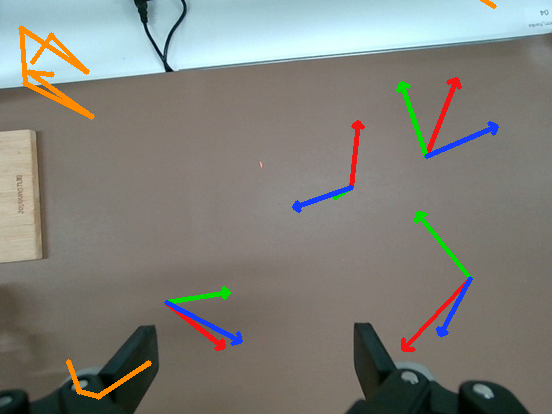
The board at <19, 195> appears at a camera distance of 59 centimetres.
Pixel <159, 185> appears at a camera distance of 62 centimetres.
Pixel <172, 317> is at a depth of 60 centimetres.
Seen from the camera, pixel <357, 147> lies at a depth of 62 centimetres.
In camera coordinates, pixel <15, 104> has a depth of 62 centimetres.
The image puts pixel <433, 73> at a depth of 63 centimetres.
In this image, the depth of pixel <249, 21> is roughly 64 centimetres.
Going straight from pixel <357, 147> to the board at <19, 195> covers 62 centimetres.
